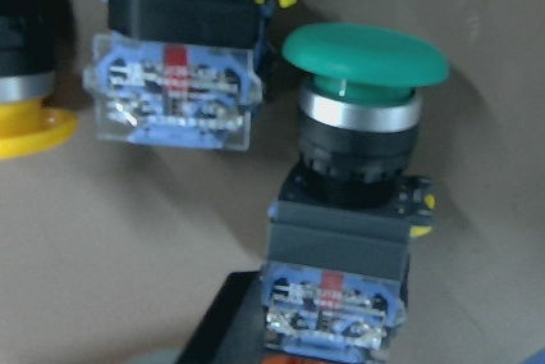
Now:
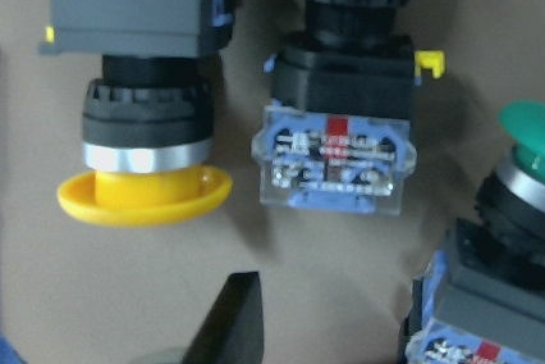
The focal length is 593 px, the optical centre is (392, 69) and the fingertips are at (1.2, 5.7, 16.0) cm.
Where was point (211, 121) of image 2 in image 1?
[51, 56]
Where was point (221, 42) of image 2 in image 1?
out of view
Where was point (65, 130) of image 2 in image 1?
out of view
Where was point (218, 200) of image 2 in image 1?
[60, 137]
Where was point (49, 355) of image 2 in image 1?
out of view
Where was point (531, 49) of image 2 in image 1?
out of view
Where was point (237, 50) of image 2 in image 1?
out of view
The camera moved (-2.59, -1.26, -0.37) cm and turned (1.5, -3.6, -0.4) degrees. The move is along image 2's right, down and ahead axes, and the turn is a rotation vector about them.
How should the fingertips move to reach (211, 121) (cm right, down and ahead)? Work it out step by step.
In image 1: (51, 56)
Lens distortion: small
Corrected for the turn = (51, 56) rotated by (-1.5, 3.6, 0.4) degrees = (99, 70)
Disparity in x = 99 - 211 = -112 px
Pixels from centre = 99 - 392 = -293 px
Depth = (focal length × move right - pixels from centre × move ahead) / disparity = (593 × (-2.59) - (-293) × (-0.37)) / (-112) = (-1535.87 - 108.41) / (-112) = -1644.28 / (-112) = 14.7 cm
Right of the camera = (x - centre x) × depth / focal length = (211 - 392) × 14.7 / 593 = -4.5 cm
Down from the camera = (y - centre y) × depth / focal length = (121 - 69) × 14.7 / 593 = 1.3 cm
From the fingertips = (right, down, depth) - fingertips = (-4.5, 1.3, 14.7) - (1.2, 5.7, 16.0) = (-5.7, -4.4, -1.3) cm
Is that point where the fingertips would close? no
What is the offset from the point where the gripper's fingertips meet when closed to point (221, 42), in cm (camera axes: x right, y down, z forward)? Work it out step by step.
In image 1: out of view, so can't triangulate
Depth ≈ 14.2 cm
Right of the camera = (x - centre x) × depth / focal length = (221 - 392) × 14.2 / 593 = -4.1 cm
Down from the camera = (y - centre y) × depth / focal length = (42 - 69) × 14.2 / 593 = -0.6 cm
From the fingertips = (right, down, depth) - fingertips = (-4.1, -0.6, 14.2) - (1.2, 5.7, 16.0) = (-5.3, -6.3, -1.8) cm
Is that point where the fingertips would close? no
